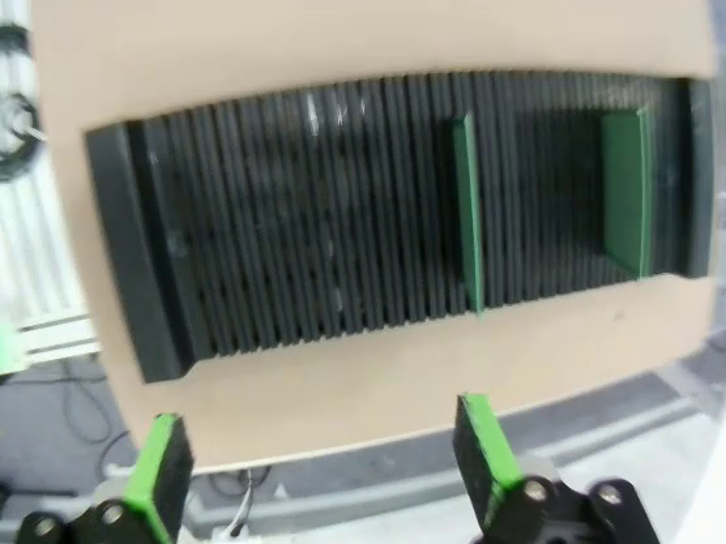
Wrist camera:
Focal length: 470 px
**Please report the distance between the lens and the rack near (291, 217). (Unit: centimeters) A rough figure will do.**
31 centimeters, roughly.

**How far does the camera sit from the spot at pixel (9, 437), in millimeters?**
I'd say 1258 millimeters.

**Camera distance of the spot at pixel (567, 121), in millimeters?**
Around 319 millimeters.

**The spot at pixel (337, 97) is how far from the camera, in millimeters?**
Approximately 294 millimeters.

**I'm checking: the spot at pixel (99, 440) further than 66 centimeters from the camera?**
Yes

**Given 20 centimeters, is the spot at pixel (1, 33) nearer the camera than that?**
No

